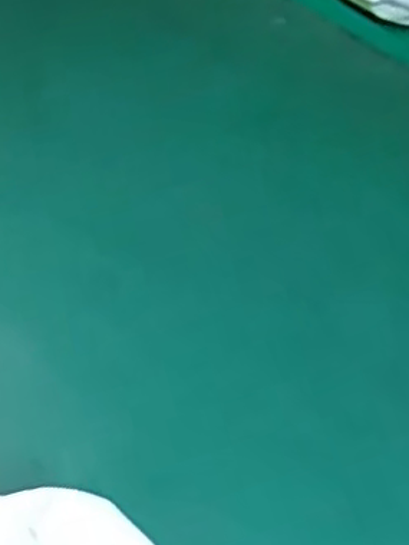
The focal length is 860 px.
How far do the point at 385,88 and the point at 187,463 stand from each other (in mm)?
253

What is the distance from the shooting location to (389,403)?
1.316ft

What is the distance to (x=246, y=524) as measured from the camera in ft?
1.235

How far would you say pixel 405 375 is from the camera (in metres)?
0.408

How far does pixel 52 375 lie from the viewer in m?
0.410

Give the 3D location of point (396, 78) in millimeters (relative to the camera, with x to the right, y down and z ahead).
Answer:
(112, -113, 516)

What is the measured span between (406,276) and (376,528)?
0.429 feet

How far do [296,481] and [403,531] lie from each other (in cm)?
5.1

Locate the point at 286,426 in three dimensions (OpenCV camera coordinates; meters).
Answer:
(0.038, 0.071, 0.396)

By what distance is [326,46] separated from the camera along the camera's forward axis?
525mm

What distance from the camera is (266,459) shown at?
15.33 inches

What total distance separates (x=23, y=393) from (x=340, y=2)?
0.309m

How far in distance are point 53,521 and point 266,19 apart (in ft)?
1.155

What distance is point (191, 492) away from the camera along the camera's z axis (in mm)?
382

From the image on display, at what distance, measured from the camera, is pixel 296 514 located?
0.379 metres

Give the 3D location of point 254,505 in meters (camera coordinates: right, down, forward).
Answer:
(0.022, 0.104, 0.380)

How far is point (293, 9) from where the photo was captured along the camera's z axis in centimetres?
54.1
